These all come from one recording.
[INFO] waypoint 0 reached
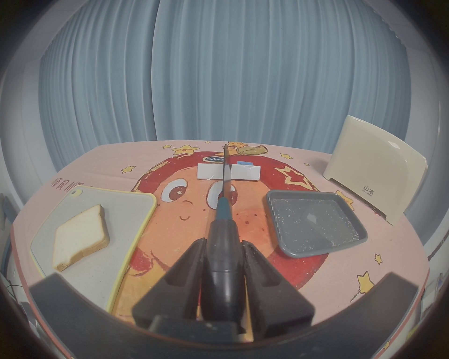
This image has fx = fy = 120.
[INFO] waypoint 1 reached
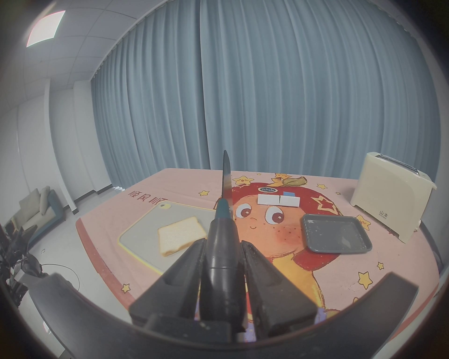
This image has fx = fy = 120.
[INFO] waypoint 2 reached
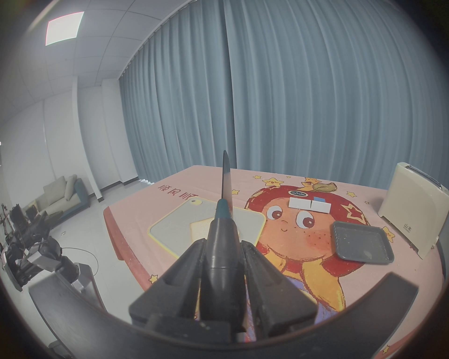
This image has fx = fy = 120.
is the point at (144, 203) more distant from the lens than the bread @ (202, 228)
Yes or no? yes
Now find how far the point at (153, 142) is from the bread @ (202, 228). 212.4 cm
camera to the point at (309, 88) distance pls 63.0 cm
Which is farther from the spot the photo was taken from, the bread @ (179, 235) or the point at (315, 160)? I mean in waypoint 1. the point at (315, 160)
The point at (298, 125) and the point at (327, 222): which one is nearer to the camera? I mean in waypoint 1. the point at (327, 222)
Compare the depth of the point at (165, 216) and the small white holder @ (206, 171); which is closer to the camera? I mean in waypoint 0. the point at (165, 216)
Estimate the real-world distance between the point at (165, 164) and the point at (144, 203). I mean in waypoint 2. 168.4 cm
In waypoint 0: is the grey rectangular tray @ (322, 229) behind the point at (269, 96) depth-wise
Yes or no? no
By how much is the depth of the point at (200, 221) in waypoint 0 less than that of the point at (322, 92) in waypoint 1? 47.5 cm
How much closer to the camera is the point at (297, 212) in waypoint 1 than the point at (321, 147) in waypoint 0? 61.2 cm
